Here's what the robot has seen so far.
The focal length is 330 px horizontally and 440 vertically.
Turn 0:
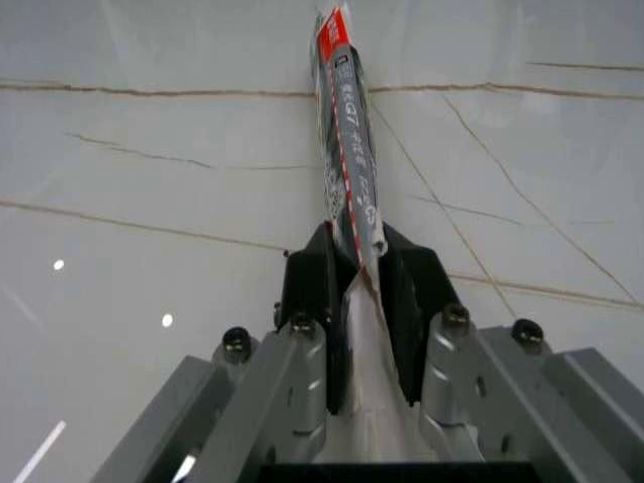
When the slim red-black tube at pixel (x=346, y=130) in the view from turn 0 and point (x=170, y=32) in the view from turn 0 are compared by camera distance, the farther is point (x=170, y=32) in the view from turn 0.
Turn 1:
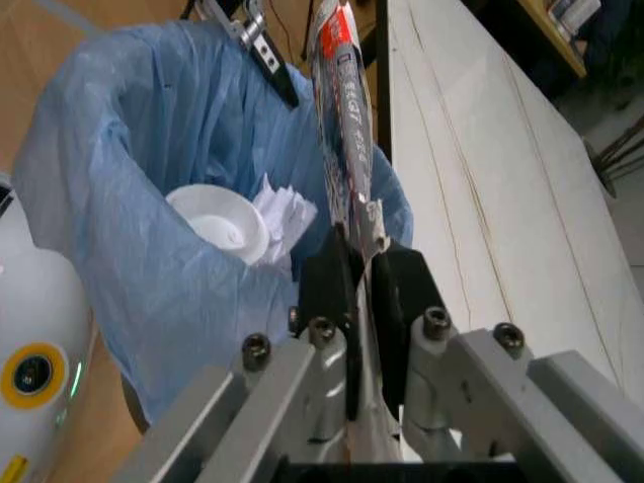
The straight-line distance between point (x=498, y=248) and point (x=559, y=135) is 60.4cm.
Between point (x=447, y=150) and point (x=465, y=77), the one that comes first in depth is point (x=447, y=150).
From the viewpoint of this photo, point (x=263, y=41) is 32.2cm away.
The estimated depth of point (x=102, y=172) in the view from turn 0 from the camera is 19.5cm.
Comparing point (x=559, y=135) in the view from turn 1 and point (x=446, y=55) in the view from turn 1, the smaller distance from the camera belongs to point (x=446, y=55) in the view from turn 1.
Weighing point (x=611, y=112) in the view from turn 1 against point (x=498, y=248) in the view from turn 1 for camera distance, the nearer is point (x=498, y=248) in the view from turn 1.
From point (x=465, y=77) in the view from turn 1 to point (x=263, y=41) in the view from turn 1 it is 49.6cm.
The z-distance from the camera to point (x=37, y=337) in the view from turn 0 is 13.5cm.
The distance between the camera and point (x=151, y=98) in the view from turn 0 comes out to 23.9cm.
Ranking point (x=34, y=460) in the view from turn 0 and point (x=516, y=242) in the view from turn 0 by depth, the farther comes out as point (x=516, y=242) in the view from turn 0.
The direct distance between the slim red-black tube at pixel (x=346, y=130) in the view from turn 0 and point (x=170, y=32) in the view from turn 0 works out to 25.7cm.
